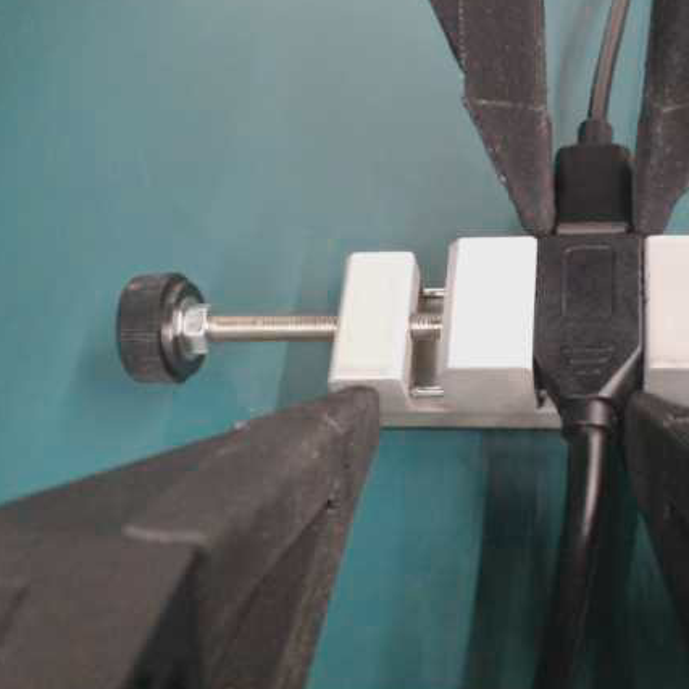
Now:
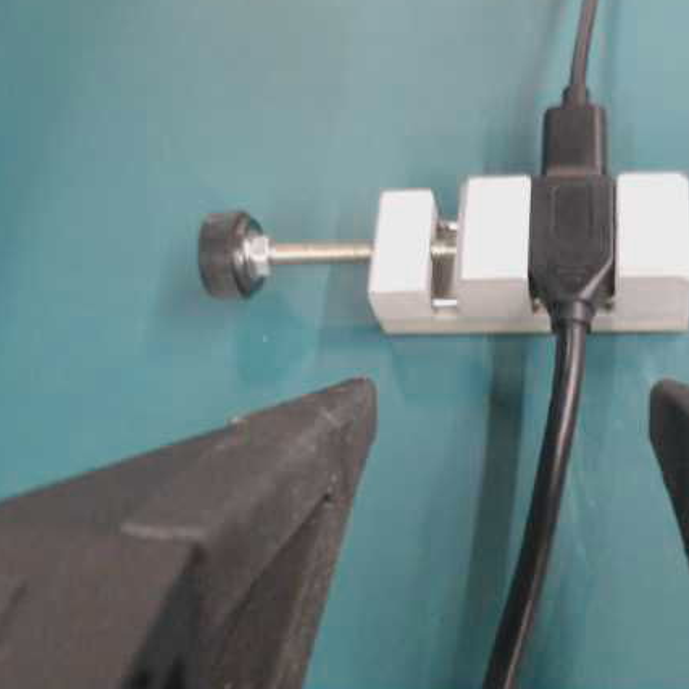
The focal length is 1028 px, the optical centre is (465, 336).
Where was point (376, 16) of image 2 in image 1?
[354, 38]
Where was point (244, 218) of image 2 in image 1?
[177, 283]
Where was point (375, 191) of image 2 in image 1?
[340, 251]
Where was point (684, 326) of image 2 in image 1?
out of view
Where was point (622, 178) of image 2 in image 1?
[652, 240]
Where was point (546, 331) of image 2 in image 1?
[554, 430]
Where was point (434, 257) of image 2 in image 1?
[415, 335]
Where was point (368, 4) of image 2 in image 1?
[345, 23]
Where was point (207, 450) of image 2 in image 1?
on the gripper
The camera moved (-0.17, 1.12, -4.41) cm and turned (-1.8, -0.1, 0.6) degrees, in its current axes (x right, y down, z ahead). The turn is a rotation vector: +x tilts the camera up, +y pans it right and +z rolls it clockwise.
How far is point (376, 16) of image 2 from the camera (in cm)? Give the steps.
In image 1: (354, 38)
Lens distortion: small
Corrected for the turn = (354, 38) rotated by (1.8, 0.1, -0.6) degrees = (351, 4)
Parallax in x = 351 - 376 = -25 px
Pixels from centre = 351 - 465 = -114 px
Depth = (focal length × move right - pixels from centre × move ahead) / parallax = (1028 × (-0.17) - (-114) × (-4.41)) / (-25) = (-174.76 - 502.74) / (-25) = -677.5 / (-25) = 27.1 cm
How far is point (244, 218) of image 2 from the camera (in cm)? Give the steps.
In image 1: (177, 283)
Lens distortion: small
Corrected for the turn = (177, 283) rotated by (1.8, 0.1, -0.6) degrees = (178, 254)
Parallax in x = 178 - 244 = -66 px
Pixels from centre = 178 - 465 = -287 px
Depth = (focal length × move right - pixels from centre × move ahead) / parallax = (1028 × (-0.17) - (-287) × (-4.41)) / (-66) = (-174.76 - 1265.67) / (-66) = -1440.43 / (-66) = 21.8 cm
